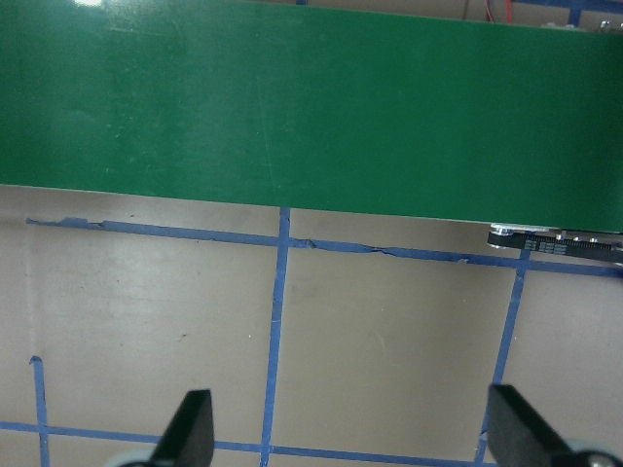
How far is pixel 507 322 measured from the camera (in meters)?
0.47

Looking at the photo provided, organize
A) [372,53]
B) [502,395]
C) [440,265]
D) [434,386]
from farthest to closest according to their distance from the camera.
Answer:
[434,386]
[440,265]
[372,53]
[502,395]

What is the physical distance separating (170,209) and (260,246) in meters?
0.09

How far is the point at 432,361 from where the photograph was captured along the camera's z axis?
47.5 centimetres

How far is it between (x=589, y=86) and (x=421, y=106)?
0.13 meters

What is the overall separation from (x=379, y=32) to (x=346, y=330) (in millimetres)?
282

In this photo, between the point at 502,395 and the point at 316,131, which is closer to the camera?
the point at 502,395

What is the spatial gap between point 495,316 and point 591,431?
0.18 meters

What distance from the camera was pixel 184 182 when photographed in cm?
35.5

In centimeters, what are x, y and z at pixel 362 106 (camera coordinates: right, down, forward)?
(3.7, -9.6, 34.3)

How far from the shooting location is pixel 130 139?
0.35 metres

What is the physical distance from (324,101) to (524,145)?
15.8cm

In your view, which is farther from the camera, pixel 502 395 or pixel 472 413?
pixel 472 413

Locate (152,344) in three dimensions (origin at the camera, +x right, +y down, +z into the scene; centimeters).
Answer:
(-16.7, 11.6, 47.0)

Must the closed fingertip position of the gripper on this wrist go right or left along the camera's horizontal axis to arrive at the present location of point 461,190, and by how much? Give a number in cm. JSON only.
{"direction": "right", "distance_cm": 10.5}

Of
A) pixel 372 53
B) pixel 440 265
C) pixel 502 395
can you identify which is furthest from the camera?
pixel 440 265

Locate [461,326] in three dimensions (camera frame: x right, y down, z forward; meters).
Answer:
(0.153, 0.096, 0.466)

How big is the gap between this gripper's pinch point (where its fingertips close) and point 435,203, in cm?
23.1

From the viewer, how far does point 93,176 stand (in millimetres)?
355

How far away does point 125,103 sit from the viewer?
13.48 inches

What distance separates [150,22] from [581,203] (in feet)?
1.18

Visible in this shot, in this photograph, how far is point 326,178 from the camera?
13.95 inches

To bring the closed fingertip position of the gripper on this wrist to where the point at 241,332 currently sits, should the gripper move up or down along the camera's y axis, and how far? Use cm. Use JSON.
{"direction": "down", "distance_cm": 4.4}

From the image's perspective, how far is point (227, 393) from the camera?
0.48 meters

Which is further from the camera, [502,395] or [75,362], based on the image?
[75,362]

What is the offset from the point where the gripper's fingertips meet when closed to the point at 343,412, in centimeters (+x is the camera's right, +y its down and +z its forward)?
(2.0, 13.6, 33.0)

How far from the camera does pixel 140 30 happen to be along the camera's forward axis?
1.083 ft
